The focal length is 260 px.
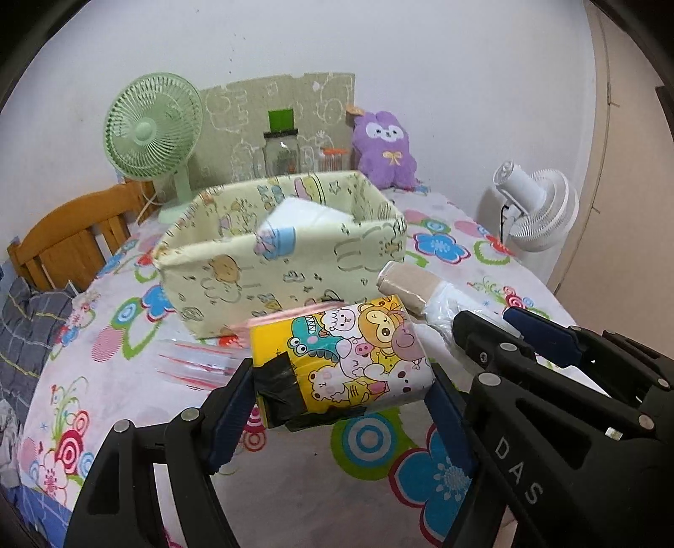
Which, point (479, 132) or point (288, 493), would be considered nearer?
point (288, 493)

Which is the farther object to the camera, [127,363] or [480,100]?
[480,100]

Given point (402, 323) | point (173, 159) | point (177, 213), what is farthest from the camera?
point (177, 213)

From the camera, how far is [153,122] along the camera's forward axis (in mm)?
279

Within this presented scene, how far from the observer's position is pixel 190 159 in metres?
0.525

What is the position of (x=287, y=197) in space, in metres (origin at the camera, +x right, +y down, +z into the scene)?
(-0.057, -0.107, 0.269)

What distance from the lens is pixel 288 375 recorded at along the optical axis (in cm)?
10.1

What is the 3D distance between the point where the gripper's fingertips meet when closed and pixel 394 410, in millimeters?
74

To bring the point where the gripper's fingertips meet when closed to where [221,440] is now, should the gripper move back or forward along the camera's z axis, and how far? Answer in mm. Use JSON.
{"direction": "back", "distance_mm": 66}

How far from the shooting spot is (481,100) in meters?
0.522

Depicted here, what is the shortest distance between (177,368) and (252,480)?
0.105 meters

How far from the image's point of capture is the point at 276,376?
100mm

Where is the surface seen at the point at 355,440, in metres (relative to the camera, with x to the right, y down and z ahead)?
(0.011, 0.097, 0.155)

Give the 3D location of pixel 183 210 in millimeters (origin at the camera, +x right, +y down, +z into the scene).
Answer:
(-328, -178, 453)

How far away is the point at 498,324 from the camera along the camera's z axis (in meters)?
0.115

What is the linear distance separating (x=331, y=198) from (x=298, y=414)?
261mm

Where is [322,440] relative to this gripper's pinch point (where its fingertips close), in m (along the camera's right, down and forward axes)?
(-0.012, 0.063, 0.024)

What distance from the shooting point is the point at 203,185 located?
57.7 cm

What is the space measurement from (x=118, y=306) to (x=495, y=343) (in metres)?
0.400

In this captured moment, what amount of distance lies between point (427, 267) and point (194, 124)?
453 millimetres

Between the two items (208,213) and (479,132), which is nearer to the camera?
(208,213)

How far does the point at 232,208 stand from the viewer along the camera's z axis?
0.923ft

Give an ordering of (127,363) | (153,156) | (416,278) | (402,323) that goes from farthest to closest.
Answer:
1. (153,156)
2. (127,363)
3. (416,278)
4. (402,323)

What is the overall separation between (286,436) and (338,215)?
204 millimetres

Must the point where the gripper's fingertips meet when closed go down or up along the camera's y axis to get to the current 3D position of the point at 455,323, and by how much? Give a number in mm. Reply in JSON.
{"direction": "up", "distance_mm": 20}

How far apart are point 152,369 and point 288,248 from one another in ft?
0.576

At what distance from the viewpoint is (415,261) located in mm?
310
